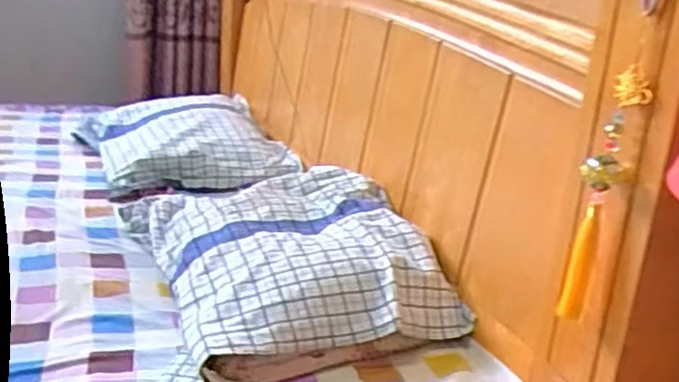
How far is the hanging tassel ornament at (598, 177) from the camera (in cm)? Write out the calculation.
Endpoints: (647, 79), (556, 314)
Actual size ≈ 24.3 cm
Size in pixels = √((647 - 556)² + (314 - 79)²) = 252 px
Focal length ≈ 700 px
Distance from the camera = focal length × actual size / size in pixels = 700 × 24.3 / 252 = 67.5 cm
